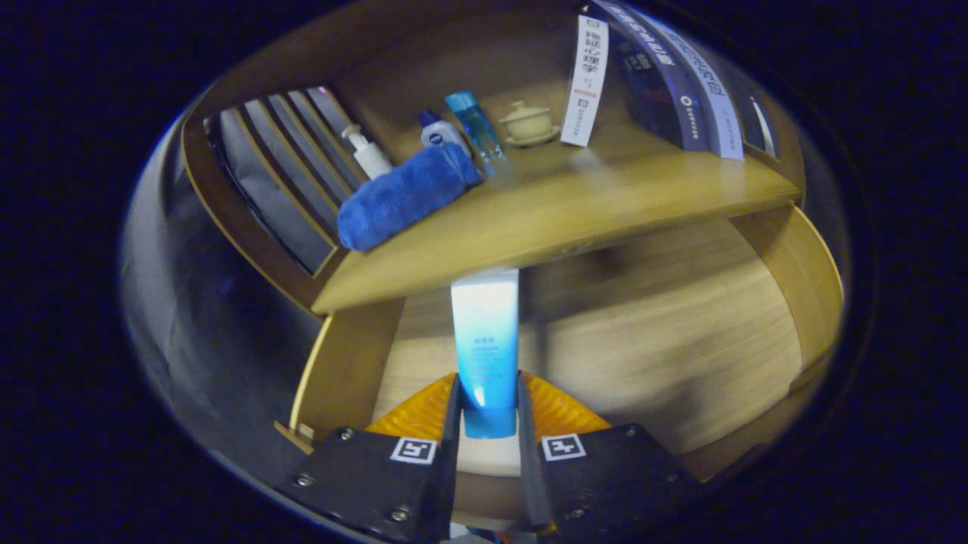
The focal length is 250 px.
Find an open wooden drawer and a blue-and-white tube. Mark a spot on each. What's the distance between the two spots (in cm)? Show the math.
Open wooden drawer: pixel (680, 363), depth ≈ 16.3 cm
Blue-and-white tube: pixel (484, 340), depth ≈ 13.1 cm
Offset in the image plane ≈ 18.2 cm
Depth offset = 16.3 − 13.1 = 3.2 cm
Distance = √(offset in the image plane² + depth offset²) = √(18.2² + 3.2²) = 18.5 cm
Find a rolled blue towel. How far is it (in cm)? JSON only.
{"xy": [404, 196], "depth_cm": 22.6}
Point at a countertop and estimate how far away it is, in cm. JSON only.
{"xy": [574, 219], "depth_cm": 15.8}
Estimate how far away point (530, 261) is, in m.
0.155
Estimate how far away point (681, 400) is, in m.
0.142
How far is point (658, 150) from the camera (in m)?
0.189
